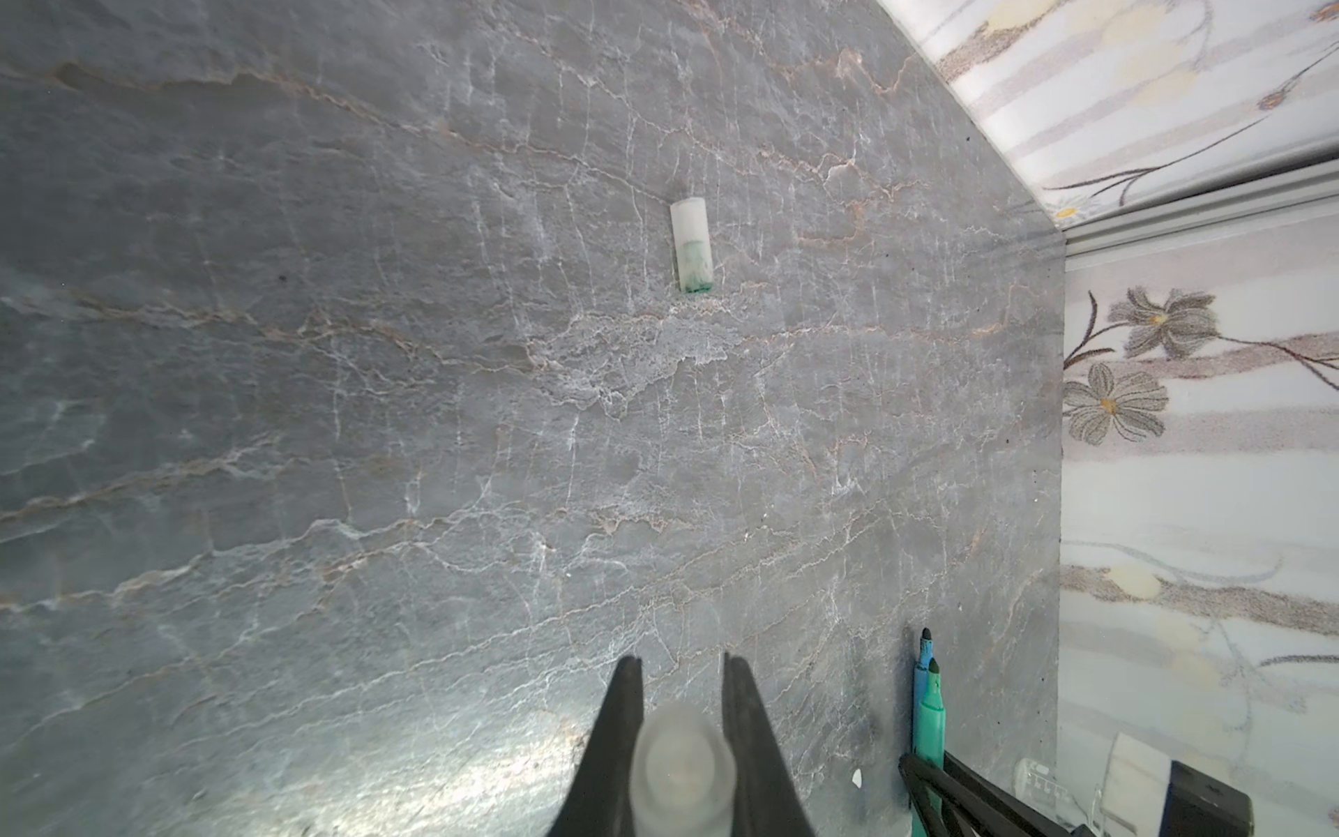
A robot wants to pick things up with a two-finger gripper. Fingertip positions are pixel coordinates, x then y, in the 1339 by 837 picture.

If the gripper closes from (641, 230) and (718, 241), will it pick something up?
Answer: Yes

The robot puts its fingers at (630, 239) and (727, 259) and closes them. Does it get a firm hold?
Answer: Yes

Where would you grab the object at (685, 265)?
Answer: [[633, 255], [727, 247]]

